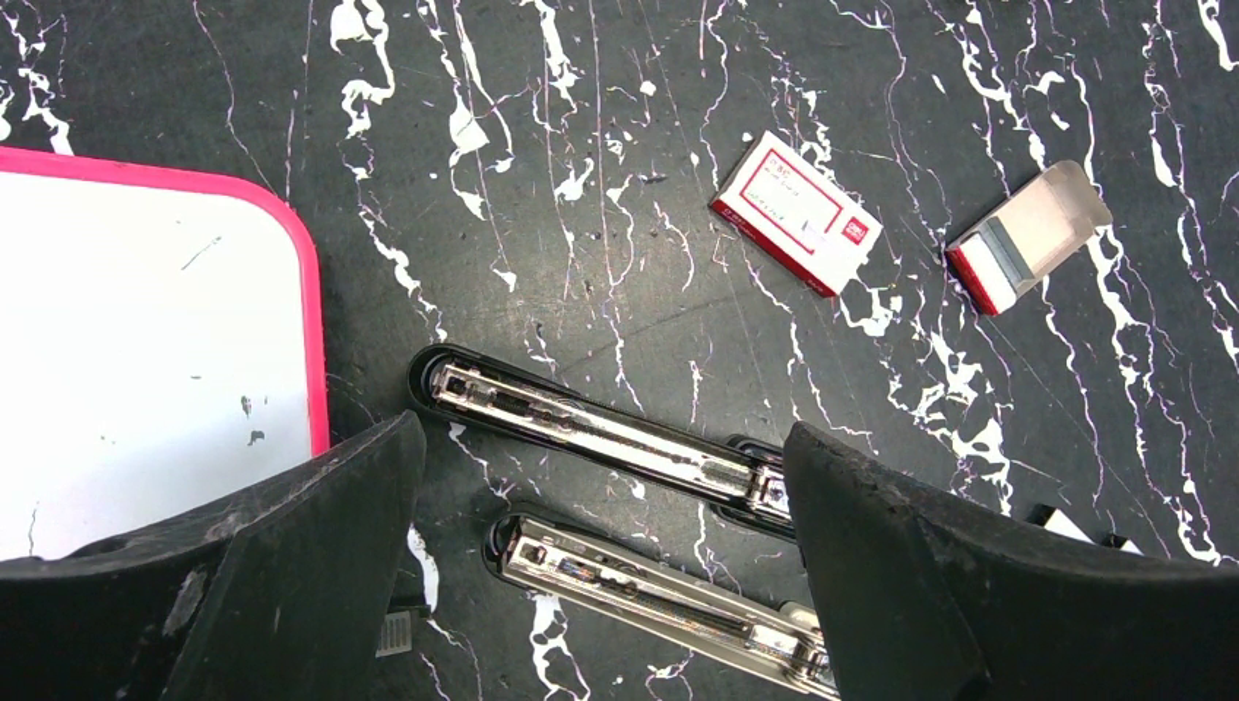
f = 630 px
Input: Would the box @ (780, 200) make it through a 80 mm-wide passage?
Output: yes
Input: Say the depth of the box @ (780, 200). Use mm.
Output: approximately 271 mm
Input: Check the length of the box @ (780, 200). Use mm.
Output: approximately 70 mm
